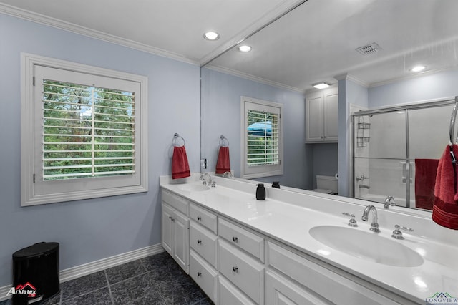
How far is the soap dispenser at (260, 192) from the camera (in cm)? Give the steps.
Opposite edges: (260, 183), (260, 200)
Physical size ≈ 15.2 cm
Apparent size = 200 - 183 = 17 px
Focal length ≈ 210 px
Depth = focal length · physical size / apparent size = 210 · 15.2 / 17 = 187.8 cm
